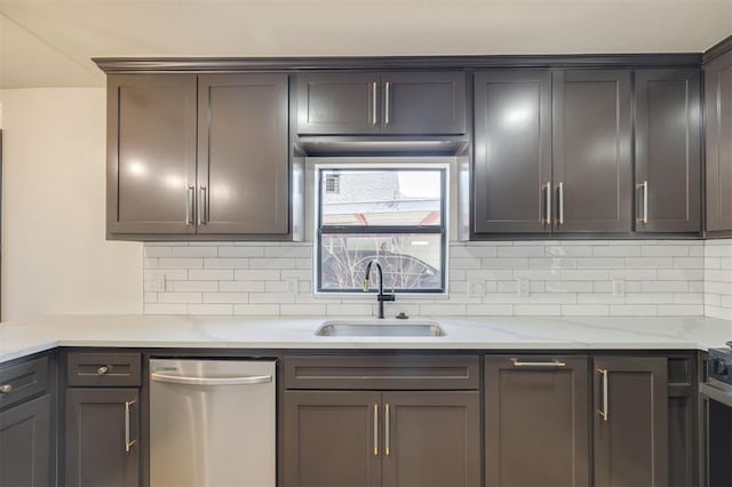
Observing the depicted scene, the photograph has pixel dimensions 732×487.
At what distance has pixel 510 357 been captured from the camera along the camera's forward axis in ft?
5.93

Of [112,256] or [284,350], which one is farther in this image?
[112,256]

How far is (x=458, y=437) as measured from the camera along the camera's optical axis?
180cm

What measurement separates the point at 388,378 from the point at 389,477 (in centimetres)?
45

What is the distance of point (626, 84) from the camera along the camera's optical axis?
2107 millimetres

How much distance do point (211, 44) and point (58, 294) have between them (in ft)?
6.25

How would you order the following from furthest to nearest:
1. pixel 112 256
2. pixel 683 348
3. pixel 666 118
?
1. pixel 112 256
2. pixel 666 118
3. pixel 683 348

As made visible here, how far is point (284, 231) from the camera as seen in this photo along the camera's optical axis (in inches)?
84.5

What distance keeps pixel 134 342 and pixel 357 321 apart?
1184mm

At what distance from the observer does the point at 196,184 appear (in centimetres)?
216

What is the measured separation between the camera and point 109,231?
7.18 ft

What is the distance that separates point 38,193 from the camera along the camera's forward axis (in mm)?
2523

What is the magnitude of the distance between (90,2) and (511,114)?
2.09m

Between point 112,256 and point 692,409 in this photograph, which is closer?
point 692,409

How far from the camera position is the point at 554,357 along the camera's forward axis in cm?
180

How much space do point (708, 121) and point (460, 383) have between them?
6.40 feet

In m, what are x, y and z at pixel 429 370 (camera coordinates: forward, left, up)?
(1.82, -0.30, -0.60)

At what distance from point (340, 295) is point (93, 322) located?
1465mm

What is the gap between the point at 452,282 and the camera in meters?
2.49

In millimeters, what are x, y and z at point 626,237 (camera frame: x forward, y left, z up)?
(2123, -1436, 35)

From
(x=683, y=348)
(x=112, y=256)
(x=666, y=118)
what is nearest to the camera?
(x=683, y=348)

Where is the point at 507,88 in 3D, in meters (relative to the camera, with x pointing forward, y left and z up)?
(2.12, -0.78, 0.85)

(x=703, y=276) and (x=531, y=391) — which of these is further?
(x=703, y=276)
